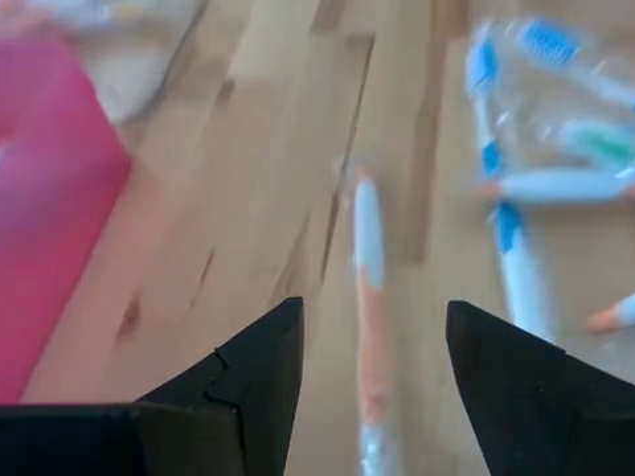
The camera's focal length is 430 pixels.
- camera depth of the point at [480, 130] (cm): 21.2
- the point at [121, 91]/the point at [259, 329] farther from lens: point at [121, 91]
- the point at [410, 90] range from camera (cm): 23.7
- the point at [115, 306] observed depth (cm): 20.0
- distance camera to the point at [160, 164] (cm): 23.9
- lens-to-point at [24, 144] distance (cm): 16.8
